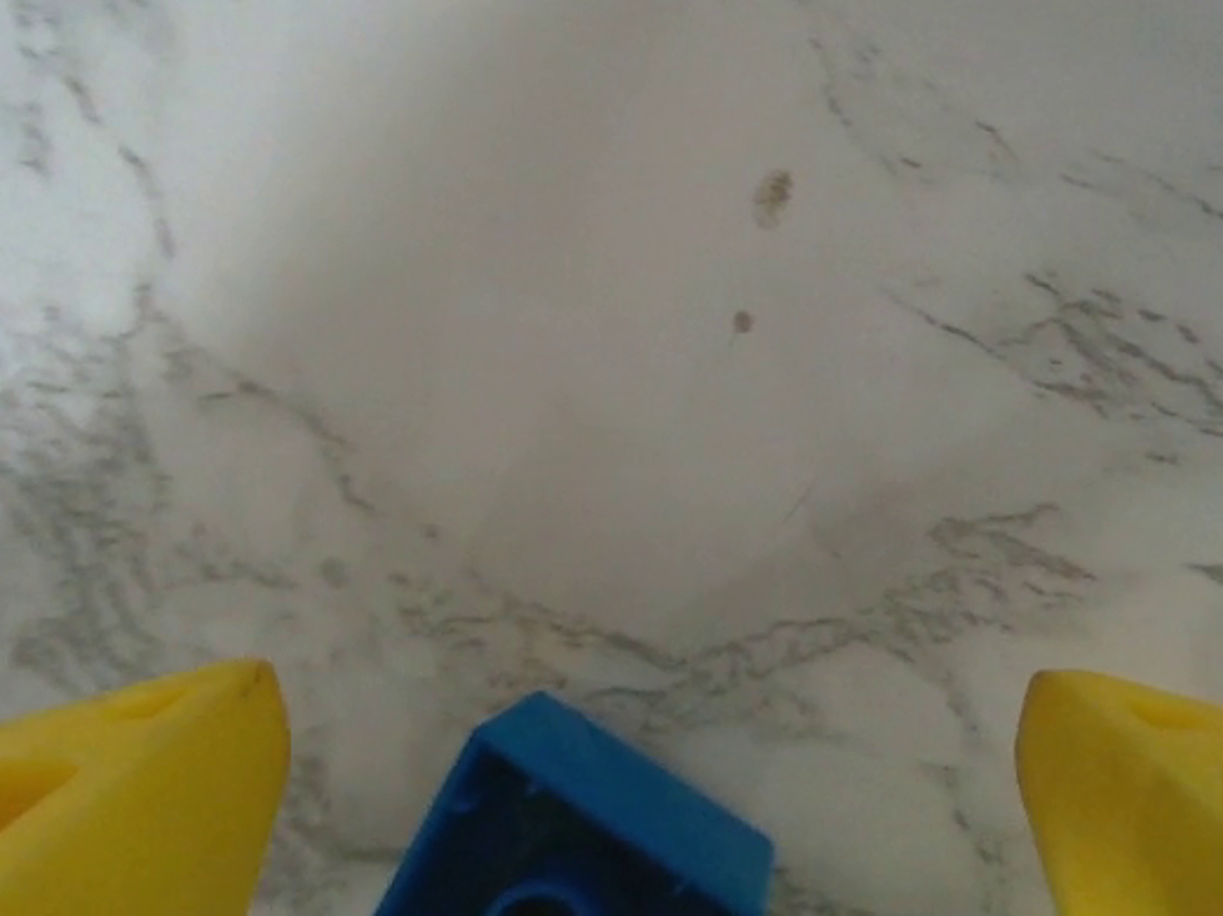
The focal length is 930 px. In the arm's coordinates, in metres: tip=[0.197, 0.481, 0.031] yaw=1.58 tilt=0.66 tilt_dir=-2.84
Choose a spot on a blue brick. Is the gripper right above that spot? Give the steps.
Blue brick: at (578, 834)
Where the gripper would land: (683, 692)
Gap right in the image ≈ -0.006 m
Gap up in the image ≈ -0.010 m
Image right, in the arm's axes = (cos(yaw), sin(yaw)) = (cos(1.58), sin(1.58)) = (-0.009, 1.000)
Image up, in the arm's axes = (-sin(yaw), cos(yaw)) = (-1.000, -0.009)
Move = gap right · image right + gap up · image up = -0.006 · (-0.009, 1.000) + (-0.010) · (-1.000, -0.009) = (0.010, -0.006) m
New position = tip + move = (0.197, 0.481) + (0.010, -0.006) = (0.207, 0.475) m
Distance to move = √(0.010² + (-0.006)²) = 0.012 m
Lined up (within 0.02 m)? 0.012 < 0.02, so yes
